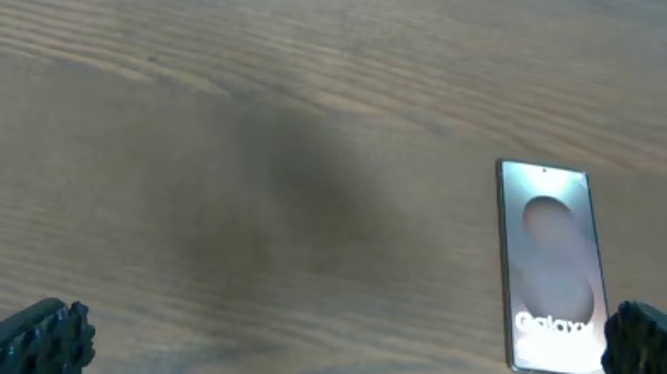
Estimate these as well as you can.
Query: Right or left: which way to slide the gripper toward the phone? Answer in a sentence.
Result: Horizontally, the phone is offset from the gripper to the right.
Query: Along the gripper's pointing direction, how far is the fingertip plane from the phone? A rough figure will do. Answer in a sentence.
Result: Depth-wise, along the approach, the phone lies in front of the fingers by 0.25 metres.
